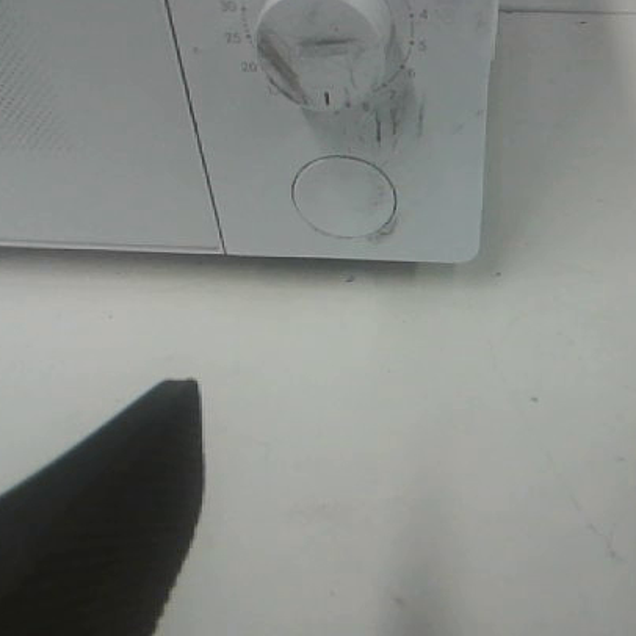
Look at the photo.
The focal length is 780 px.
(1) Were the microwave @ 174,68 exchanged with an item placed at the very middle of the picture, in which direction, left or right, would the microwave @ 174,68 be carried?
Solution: right
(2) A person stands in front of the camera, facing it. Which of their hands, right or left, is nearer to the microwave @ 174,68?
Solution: right
